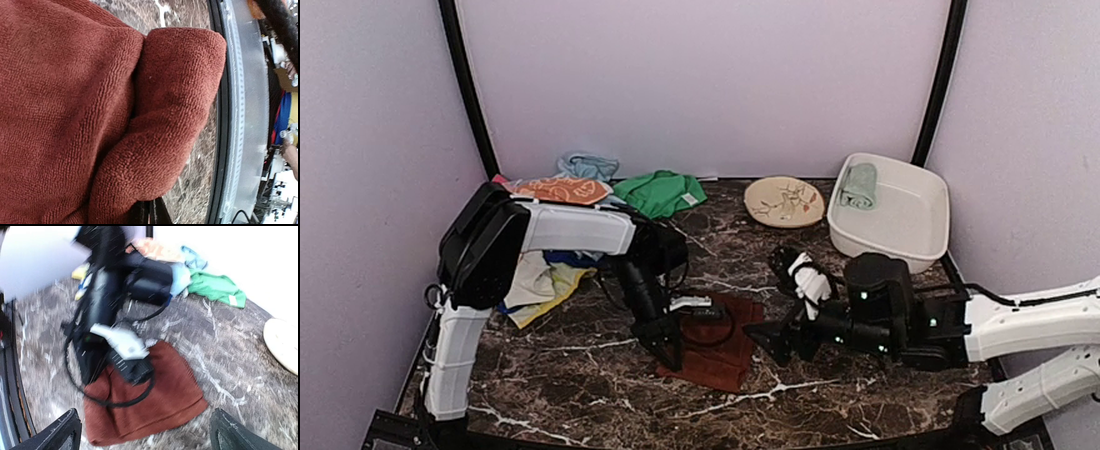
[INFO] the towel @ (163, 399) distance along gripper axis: 12.2 cm
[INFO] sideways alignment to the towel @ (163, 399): Right by 3.0 cm
